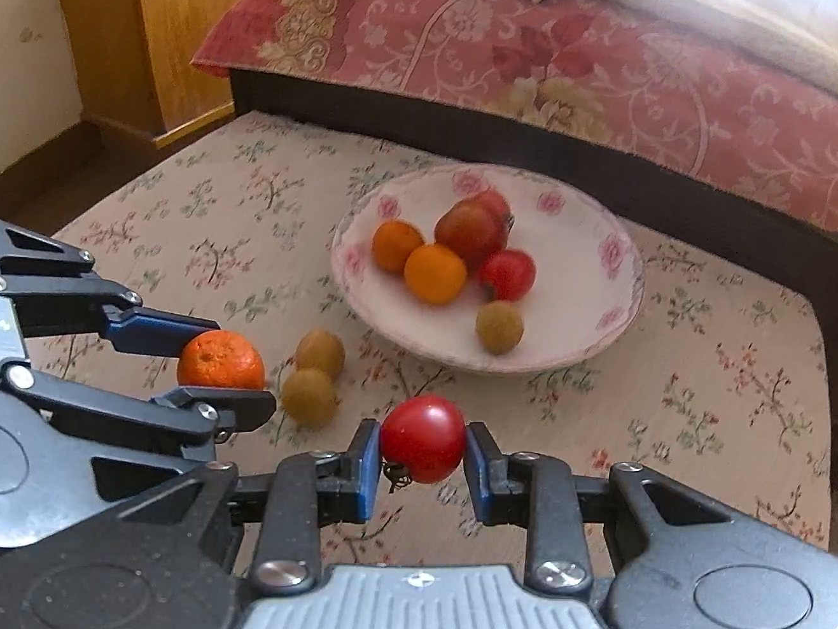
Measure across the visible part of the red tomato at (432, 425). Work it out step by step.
Physical size ≈ 2.3 cm
Edges: (404, 465), (450, 402)
Size in the image = √((450 − 404)² + (465 − 402)²) = 78 px
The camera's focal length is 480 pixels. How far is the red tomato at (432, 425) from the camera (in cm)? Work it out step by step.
Depth = focal length × physical size ÷ size in the image = 480 × 2.3 ÷ 78 = 14.2 cm
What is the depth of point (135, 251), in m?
0.312
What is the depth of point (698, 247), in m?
0.321
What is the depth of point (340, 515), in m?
0.096
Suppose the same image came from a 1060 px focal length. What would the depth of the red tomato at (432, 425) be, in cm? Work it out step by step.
Depth = focal length × physical size ÷ size in the image = 1060 × 2.3 ÷ 78 = 31.3 cm
